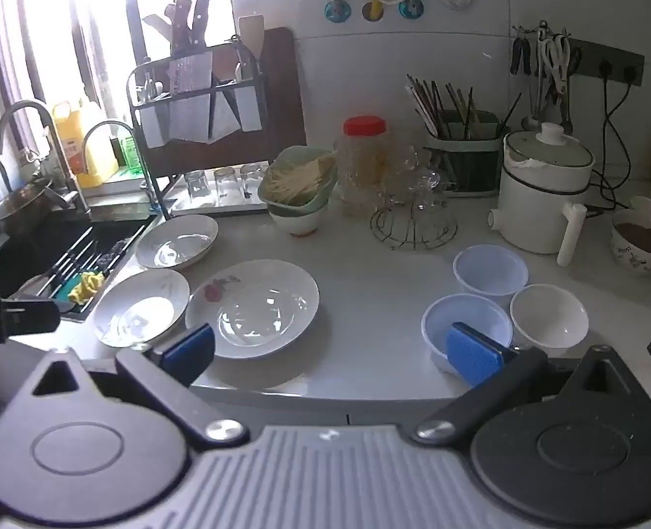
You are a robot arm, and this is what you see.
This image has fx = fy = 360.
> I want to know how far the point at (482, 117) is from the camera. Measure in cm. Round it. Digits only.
70
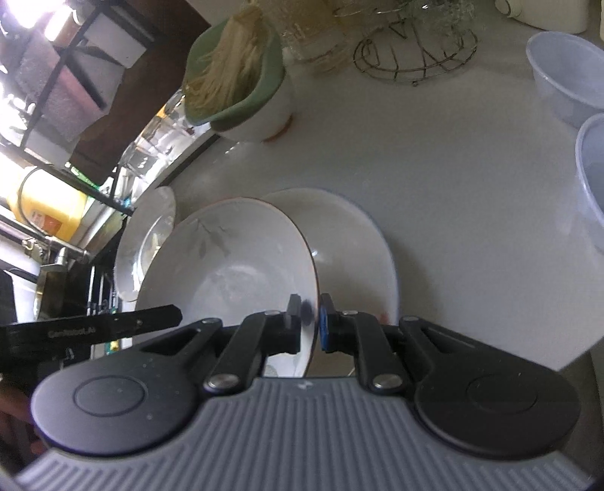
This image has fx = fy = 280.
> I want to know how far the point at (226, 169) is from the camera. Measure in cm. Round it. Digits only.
37
